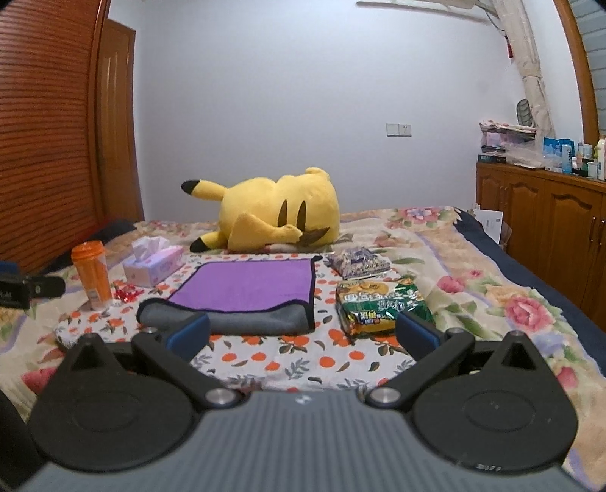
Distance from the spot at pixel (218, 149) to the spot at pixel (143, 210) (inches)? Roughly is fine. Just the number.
33
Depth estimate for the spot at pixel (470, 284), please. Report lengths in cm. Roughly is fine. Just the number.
56
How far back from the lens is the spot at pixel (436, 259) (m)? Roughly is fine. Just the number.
0.70
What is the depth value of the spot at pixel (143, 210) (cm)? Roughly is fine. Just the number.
206
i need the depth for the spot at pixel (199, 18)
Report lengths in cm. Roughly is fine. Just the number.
153
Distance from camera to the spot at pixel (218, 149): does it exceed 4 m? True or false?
False
